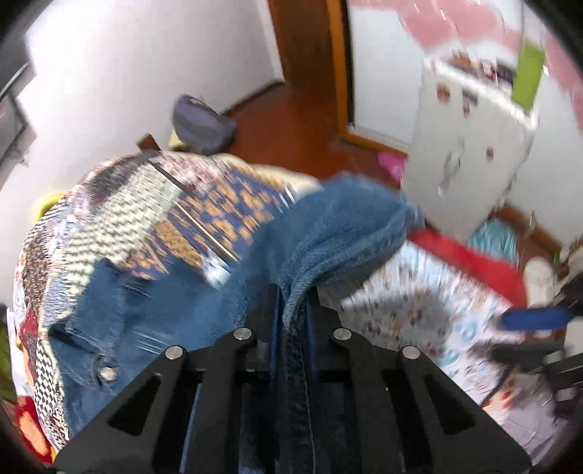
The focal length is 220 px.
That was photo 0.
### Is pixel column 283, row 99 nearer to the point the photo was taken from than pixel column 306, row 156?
No.

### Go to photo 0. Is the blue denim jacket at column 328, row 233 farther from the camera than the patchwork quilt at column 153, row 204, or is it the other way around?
The patchwork quilt is more distant.

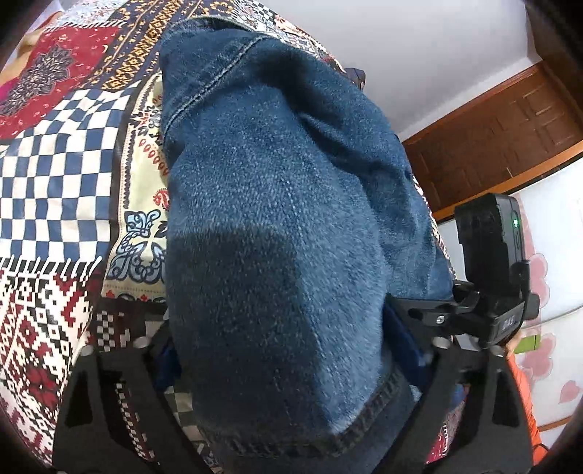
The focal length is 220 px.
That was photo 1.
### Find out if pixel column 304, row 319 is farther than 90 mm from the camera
No.

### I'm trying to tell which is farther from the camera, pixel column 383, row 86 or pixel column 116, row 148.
Pixel column 383, row 86.

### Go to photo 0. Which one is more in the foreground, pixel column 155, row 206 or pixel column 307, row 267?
That would be pixel column 307, row 267.

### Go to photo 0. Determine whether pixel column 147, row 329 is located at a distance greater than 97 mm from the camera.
Yes.

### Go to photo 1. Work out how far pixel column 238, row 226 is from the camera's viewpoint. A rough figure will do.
The depth is 72 mm.

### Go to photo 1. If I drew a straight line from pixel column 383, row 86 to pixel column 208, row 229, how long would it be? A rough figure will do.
1775 mm

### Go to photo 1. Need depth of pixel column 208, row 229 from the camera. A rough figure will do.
That's 71 mm.

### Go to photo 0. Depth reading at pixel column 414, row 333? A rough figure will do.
It's about 143 mm away.

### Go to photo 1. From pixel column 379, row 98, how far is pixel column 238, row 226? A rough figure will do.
About 1853 mm apart.

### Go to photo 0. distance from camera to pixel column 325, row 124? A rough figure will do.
About 1286 mm from the camera.

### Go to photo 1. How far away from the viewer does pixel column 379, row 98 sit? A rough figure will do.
Somewhere near 1415 mm.

